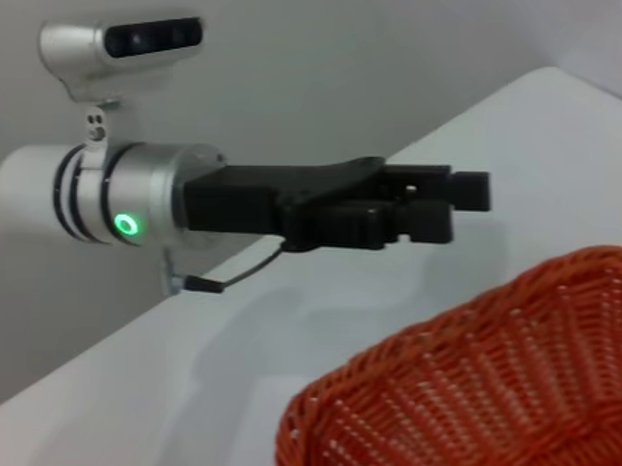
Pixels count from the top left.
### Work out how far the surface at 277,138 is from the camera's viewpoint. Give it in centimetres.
101.0 centimetres

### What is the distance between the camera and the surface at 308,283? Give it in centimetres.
69.5 centimetres

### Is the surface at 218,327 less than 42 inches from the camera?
yes

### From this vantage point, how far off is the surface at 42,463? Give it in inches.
27.0 inches

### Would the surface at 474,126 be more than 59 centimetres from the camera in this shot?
yes

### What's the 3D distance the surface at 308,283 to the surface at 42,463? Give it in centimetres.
23.8 centimetres

